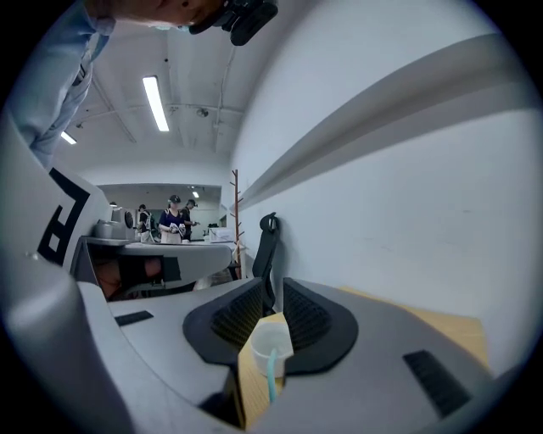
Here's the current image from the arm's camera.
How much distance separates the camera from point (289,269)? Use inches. 39.2
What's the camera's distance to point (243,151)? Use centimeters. 186.5
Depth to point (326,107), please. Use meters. 0.448
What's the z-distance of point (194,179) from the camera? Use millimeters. 3015
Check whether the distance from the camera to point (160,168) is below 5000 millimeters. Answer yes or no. Yes.
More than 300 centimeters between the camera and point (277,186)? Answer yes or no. No.
